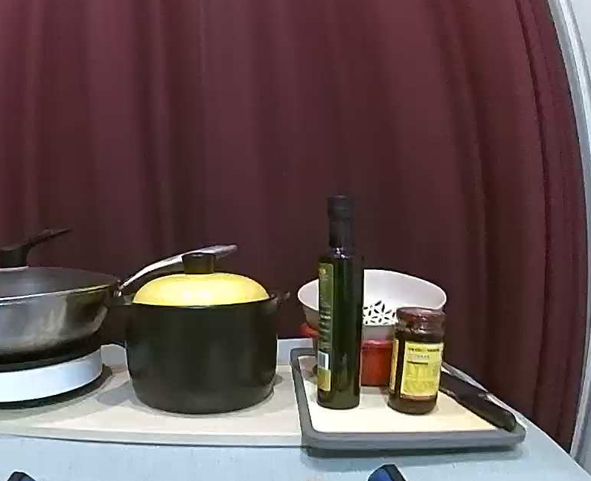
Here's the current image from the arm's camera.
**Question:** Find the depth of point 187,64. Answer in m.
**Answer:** 0.946 m

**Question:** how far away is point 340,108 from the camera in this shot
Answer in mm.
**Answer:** 962 mm

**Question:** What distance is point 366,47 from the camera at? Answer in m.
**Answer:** 0.949 m

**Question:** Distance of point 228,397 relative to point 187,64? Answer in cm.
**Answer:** 70.9 cm

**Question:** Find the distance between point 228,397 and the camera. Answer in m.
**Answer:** 0.576 m

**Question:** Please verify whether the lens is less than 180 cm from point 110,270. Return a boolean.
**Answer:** true

